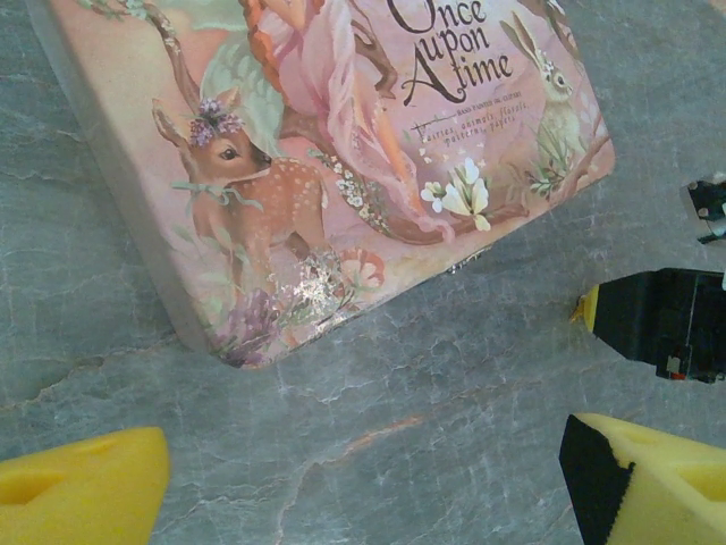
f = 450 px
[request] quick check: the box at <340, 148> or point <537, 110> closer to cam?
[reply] The box at <340, 148>.
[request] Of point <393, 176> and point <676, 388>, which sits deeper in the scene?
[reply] Point <676, 388>.
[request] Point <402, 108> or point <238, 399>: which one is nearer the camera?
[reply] Point <402, 108>.
